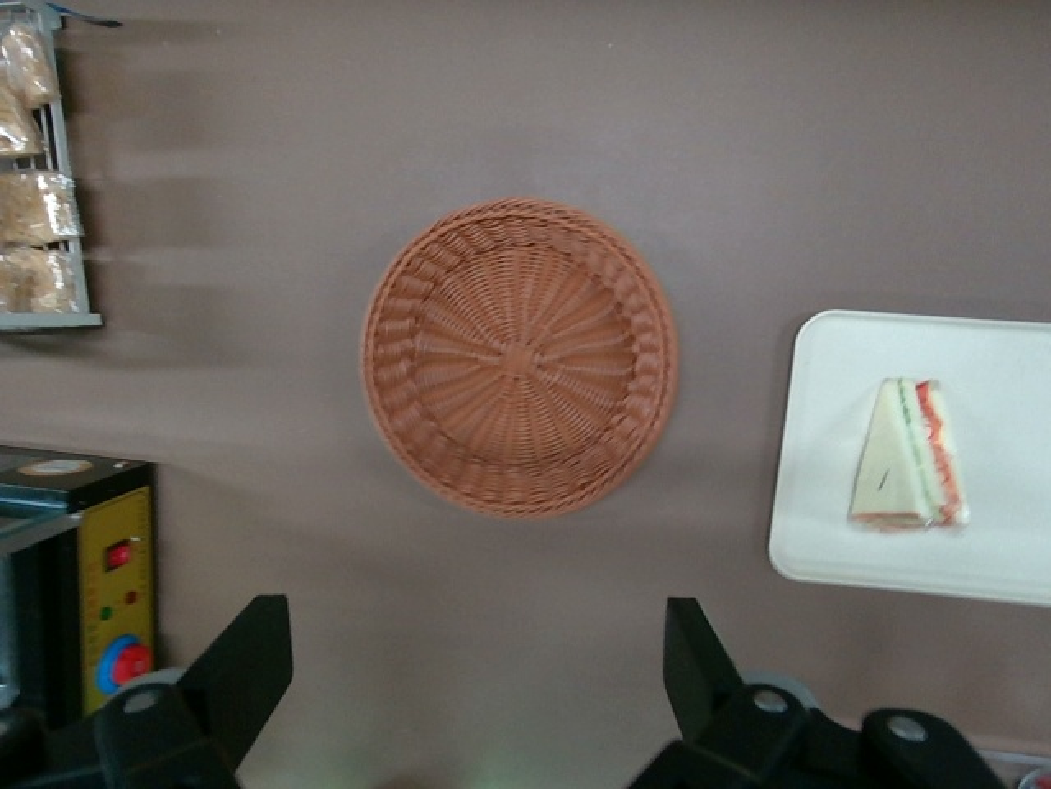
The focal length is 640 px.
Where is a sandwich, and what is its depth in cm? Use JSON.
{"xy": [908, 479], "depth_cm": 58.3}
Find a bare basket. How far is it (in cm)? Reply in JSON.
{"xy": [519, 355], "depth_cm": 62.3}
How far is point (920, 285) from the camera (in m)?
0.586
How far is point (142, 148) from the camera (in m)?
0.652
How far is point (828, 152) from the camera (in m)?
0.578
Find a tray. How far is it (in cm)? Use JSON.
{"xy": [828, 442], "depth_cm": 61.5}
